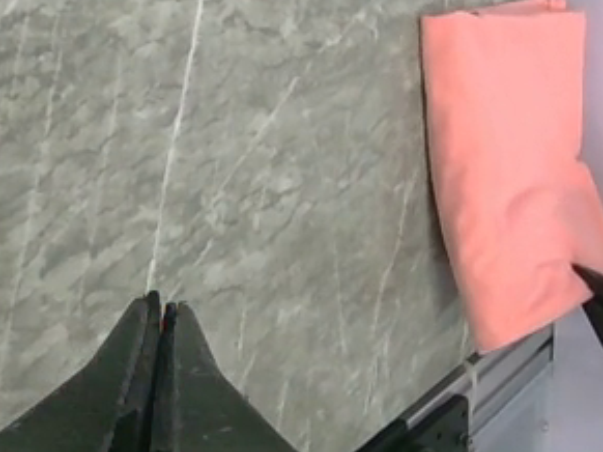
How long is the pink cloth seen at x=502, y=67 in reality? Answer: 231 mm.
